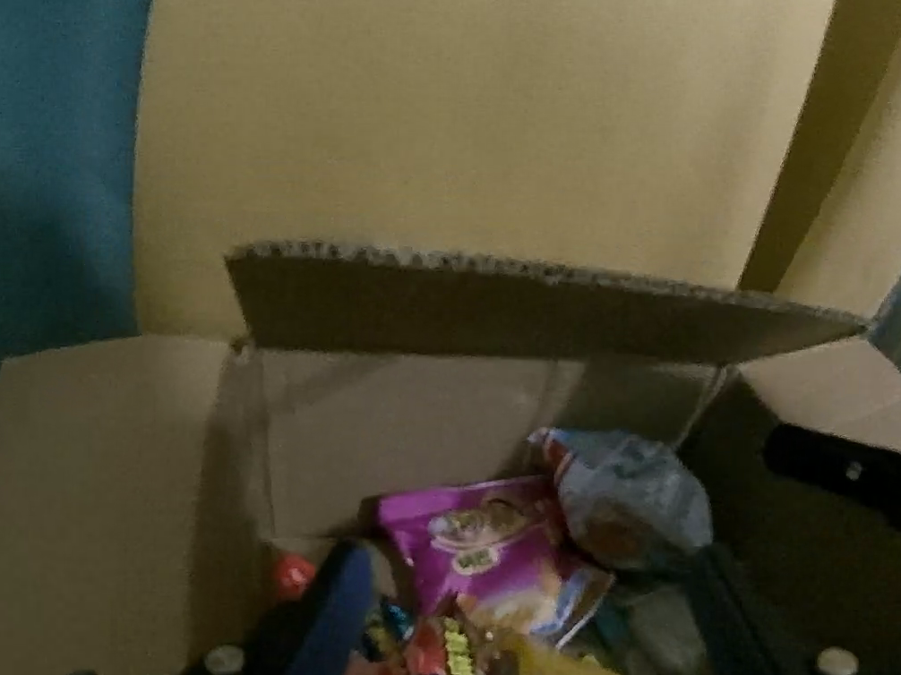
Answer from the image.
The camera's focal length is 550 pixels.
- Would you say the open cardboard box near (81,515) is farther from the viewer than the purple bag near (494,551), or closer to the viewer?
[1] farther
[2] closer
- [2] closer
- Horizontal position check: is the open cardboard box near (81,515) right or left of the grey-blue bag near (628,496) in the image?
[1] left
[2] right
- [1] left
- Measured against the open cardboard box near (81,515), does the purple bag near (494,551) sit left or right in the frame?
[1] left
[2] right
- [2] right
